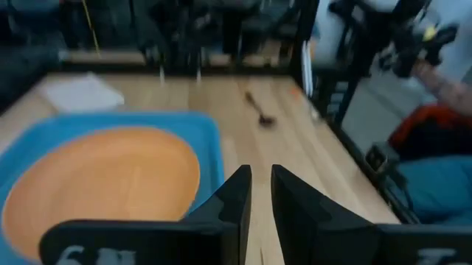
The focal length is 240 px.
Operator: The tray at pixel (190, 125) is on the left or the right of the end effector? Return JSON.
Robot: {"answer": "left"}
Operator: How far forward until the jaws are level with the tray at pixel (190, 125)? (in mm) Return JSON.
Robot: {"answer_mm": 408}
